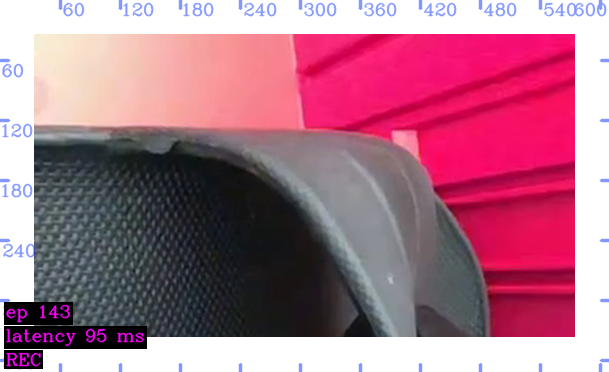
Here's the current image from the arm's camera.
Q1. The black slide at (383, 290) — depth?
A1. 70 mm

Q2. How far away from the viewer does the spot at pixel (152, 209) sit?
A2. 114 mm

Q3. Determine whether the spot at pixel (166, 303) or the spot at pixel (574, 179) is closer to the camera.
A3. the spot at pixel (166, 303)

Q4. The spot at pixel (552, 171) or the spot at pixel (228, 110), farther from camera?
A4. the spot at pixel (228, 110)

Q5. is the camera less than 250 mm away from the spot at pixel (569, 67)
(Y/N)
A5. Y

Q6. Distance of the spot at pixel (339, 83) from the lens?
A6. 220 mm

